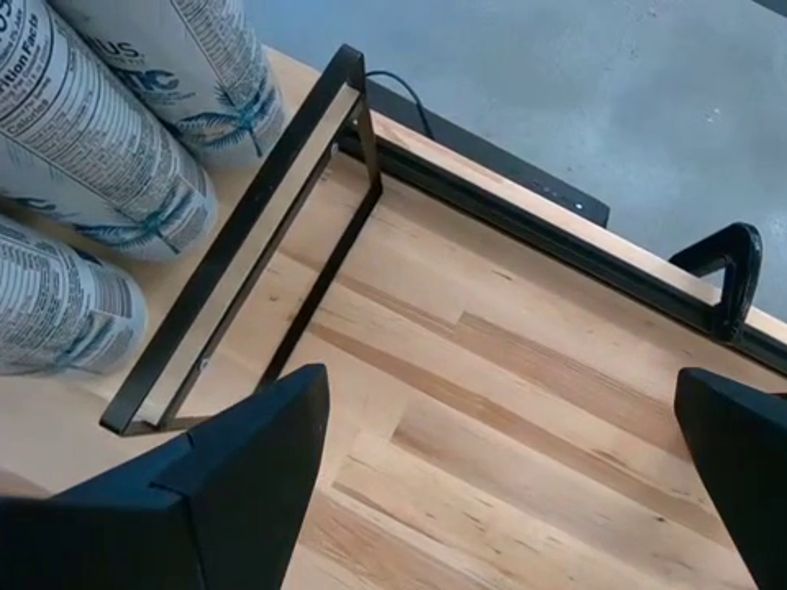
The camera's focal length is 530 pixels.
gap between jaw tips and the silver can at 38,310 (centimetres)? A rough figure will do. Return JSON.
Answer: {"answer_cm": 17}
